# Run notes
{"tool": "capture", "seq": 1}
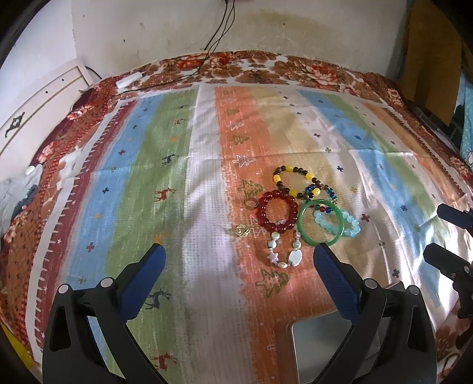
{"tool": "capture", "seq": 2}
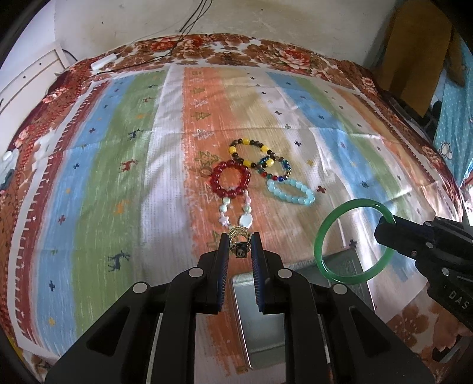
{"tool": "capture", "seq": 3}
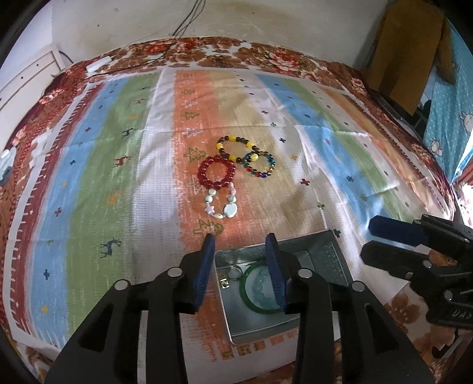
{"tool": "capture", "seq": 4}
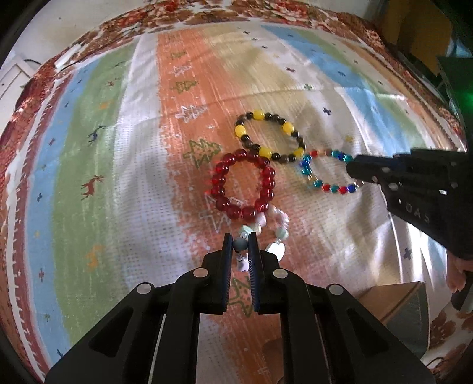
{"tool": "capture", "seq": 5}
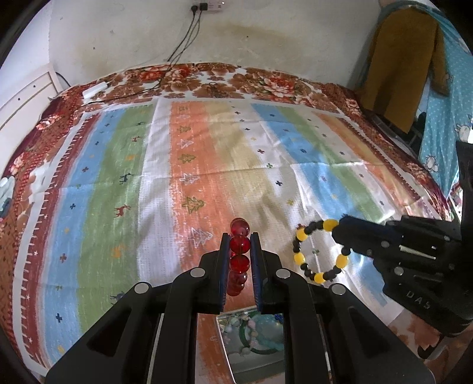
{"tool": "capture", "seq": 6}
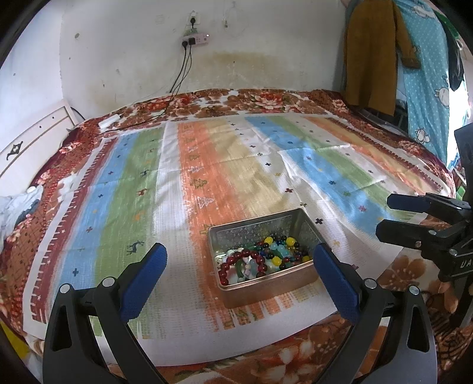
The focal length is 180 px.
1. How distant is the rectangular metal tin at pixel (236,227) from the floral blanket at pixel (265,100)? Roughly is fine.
99 cm.
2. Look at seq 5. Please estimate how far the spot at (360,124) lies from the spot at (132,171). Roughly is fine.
113 cm.
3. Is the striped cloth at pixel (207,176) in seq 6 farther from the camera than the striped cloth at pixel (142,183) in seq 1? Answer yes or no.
Yes.
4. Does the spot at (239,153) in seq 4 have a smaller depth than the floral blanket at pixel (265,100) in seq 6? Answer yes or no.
Yes.
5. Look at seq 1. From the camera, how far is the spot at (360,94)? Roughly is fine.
69 cm.
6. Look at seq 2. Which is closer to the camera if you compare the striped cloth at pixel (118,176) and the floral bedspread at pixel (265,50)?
The striped cloth.
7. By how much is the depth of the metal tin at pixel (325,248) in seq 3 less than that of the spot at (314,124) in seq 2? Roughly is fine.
22 cm.
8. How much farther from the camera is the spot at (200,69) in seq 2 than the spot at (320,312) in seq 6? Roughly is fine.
34 cm.
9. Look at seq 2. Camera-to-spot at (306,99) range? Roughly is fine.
51 cm.
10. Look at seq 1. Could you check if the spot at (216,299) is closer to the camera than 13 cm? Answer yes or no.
No.
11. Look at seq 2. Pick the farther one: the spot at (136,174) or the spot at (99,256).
The spot at (136,174).
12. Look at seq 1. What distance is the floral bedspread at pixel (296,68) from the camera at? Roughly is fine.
72 cm.
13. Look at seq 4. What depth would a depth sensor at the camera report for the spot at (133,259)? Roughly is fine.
14 cm.
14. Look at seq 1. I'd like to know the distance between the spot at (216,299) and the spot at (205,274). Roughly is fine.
3 cm.
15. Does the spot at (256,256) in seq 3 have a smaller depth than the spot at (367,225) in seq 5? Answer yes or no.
No.
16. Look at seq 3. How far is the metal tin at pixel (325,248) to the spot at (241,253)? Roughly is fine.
10 cm.
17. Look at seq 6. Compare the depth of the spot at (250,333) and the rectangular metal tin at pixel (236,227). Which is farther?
The rectangular metal tin at pixel (236,227).
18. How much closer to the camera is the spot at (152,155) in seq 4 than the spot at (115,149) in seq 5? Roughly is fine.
20 cm.
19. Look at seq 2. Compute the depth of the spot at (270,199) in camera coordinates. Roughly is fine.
28 cm.
